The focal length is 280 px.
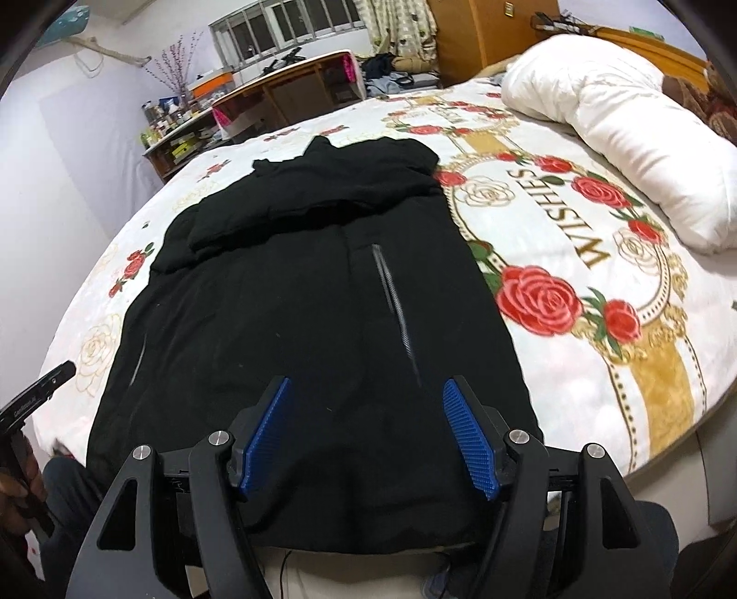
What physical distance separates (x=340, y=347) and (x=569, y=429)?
19.6 cm

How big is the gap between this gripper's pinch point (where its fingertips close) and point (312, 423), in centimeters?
7.9

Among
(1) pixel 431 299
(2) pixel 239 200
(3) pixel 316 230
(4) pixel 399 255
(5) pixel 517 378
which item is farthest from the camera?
(2) pixel 239 200

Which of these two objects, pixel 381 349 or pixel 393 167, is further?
pixel 393 167

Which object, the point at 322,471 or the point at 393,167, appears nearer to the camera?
the point at 322,471

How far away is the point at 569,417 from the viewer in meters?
0.164

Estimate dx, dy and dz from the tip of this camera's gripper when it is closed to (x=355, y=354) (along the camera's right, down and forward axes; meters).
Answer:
(-0.009, -0.001, 0.091)

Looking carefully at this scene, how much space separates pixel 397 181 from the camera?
1.151 feet

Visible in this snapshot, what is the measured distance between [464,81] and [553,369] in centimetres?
173.2

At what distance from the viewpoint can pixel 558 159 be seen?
0.429m

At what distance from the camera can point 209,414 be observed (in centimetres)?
20.7

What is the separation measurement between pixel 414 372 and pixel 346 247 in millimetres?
166

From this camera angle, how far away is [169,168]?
153.5 centimetres

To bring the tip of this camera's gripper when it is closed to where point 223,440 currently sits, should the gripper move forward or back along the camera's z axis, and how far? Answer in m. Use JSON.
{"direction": "back", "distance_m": 0.062}

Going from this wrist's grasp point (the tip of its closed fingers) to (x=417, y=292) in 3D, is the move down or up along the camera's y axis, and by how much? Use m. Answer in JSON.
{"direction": "up", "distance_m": 0.051}

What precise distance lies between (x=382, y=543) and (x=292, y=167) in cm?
47.3

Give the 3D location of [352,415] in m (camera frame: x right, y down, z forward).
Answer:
(-0.010, 0.072, 0.183)

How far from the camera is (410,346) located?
0.221m

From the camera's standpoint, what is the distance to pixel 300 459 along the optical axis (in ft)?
0.544

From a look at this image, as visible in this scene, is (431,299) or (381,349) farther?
(431,299)

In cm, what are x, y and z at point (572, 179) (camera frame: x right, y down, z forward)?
(37.2, -23.4, 37.2)

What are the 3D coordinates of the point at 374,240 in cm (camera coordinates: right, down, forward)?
(0.9, -7.6, 30.8)

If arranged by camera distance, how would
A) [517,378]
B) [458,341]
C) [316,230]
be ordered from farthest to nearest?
[316,230]
[458,341]
[517,378]

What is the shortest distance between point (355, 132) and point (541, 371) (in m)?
0.817

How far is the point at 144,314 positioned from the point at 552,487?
492 millimetres

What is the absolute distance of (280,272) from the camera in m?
0.307

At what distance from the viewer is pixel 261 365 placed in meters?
0.228
